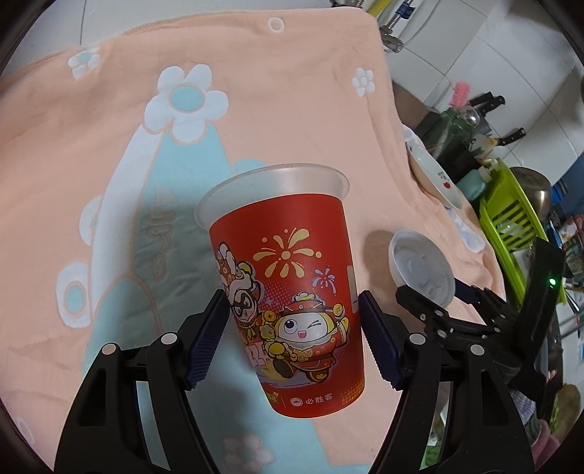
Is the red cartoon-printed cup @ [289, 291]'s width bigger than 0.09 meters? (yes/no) no
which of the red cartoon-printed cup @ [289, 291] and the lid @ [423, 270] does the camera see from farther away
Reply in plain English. Of the red cartoon-printed cup @ [289, 291] and the lid @ [423, 270], the more remote from the camera is the lid.
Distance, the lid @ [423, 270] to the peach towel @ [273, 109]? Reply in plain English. Going straight from the lid @ [423, 270] to the peach towel @ [273, 109] covers 0.263 meters.
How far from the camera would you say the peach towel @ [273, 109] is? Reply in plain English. From where the picture was taken, the peach towel @ [273, 109] is about 0.255 meters away.
